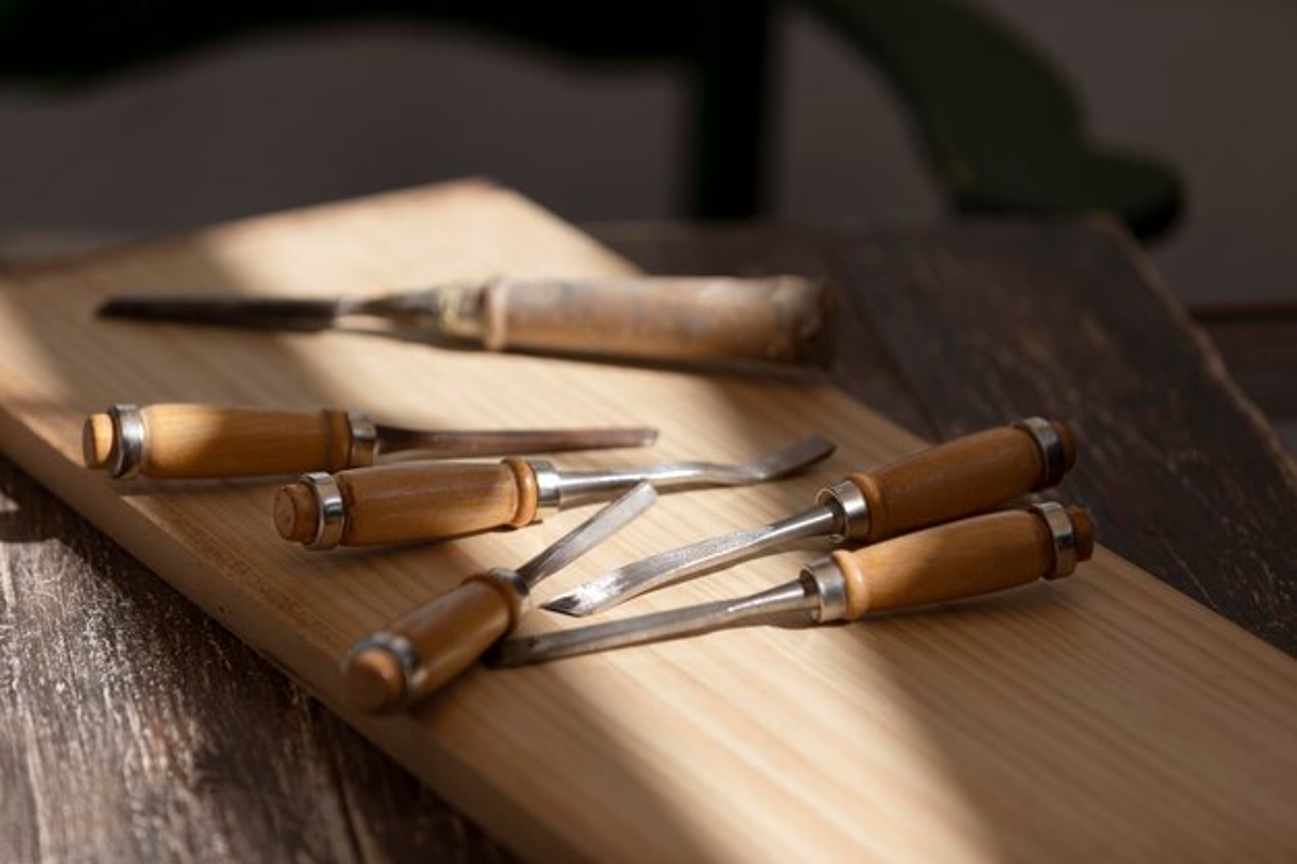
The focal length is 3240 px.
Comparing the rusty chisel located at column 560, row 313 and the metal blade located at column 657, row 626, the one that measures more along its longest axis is the rusty chisel.
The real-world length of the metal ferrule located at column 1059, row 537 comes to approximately 1 inch.
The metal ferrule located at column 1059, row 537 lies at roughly 40 inches from the camera.
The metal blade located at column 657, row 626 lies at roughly 39 inches from the camera.
